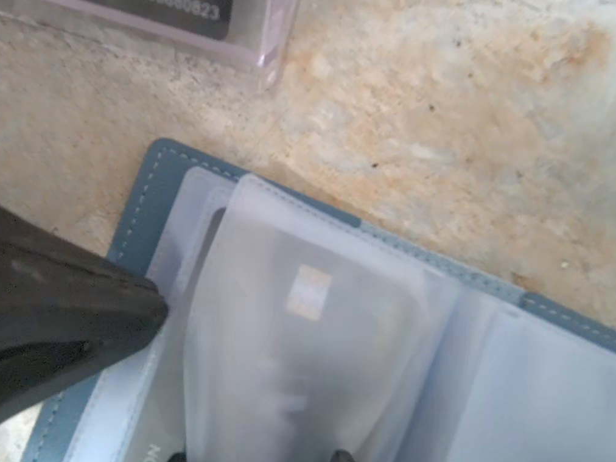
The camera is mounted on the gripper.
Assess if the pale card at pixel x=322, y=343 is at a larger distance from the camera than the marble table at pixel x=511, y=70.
No
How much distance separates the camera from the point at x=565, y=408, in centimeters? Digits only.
10.8
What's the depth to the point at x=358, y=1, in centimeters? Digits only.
11.7
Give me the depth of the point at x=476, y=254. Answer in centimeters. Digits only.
11.6
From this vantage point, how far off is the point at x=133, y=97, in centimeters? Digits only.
10.6
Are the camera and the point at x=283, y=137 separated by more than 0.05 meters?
Yes
